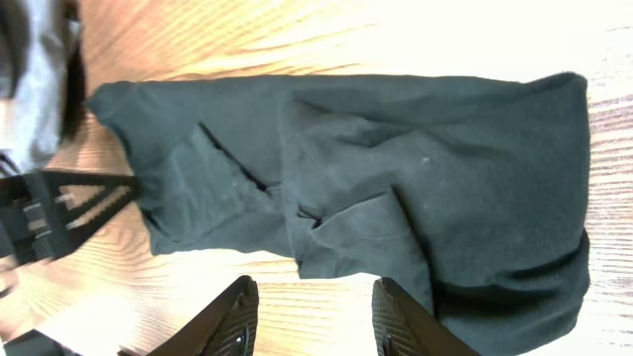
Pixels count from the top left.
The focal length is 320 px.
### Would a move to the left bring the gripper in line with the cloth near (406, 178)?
Nope.

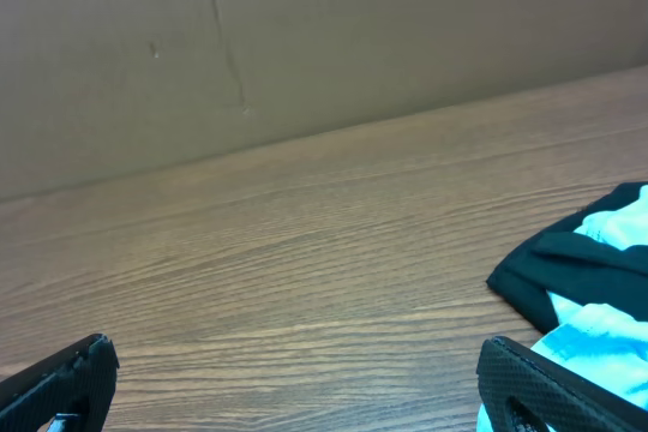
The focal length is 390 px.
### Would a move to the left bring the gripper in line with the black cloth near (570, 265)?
Nope.

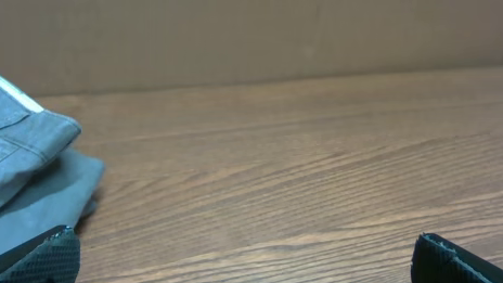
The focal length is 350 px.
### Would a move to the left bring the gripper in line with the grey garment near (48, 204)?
Yep.

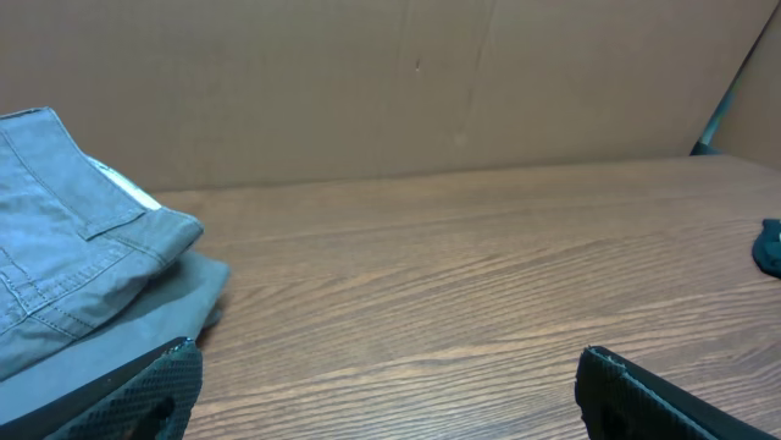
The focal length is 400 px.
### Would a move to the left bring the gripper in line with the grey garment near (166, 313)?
Yep.

